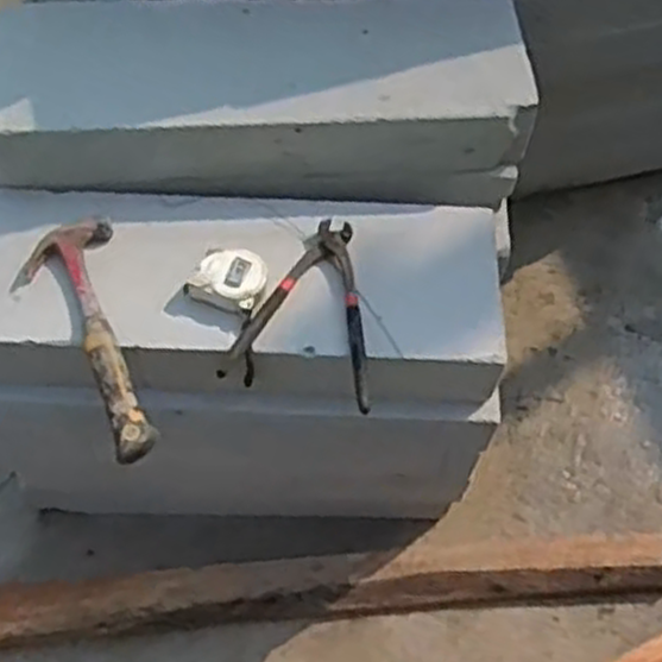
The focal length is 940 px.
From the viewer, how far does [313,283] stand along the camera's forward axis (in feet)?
3.299

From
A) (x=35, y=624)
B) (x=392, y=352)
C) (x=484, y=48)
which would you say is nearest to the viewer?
(x=392, y=352)

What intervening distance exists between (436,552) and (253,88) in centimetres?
71.8

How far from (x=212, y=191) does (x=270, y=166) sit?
7.6cm

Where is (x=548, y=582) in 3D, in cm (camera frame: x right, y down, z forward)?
(30.5, 35.3, 136.4)

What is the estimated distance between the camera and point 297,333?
97.8 centimetres

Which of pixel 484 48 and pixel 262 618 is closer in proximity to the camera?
pixel 484 48

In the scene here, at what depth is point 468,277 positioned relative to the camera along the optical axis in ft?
3.368

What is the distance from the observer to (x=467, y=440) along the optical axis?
1.222 m

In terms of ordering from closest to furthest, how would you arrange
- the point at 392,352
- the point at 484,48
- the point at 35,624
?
the point at 392,352
the point at 484,48
the point at 35,624

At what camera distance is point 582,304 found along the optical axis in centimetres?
165.5

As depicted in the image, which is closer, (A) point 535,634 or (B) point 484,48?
(B) point 484,48

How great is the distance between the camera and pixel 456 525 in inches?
56.53

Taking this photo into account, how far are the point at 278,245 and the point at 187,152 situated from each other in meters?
0.144

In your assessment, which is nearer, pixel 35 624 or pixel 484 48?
pixel 484 48

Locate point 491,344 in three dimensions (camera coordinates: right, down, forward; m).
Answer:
(0.167, 0.013, 0.988)

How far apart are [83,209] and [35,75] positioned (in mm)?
165

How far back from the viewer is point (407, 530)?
1.384m

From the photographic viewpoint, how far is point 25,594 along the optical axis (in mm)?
1299

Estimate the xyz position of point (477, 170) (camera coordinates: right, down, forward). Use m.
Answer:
(0.170, -0.187, 1.087)

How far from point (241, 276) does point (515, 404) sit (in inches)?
27.99

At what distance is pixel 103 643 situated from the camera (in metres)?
1.306

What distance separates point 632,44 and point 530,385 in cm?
56.2
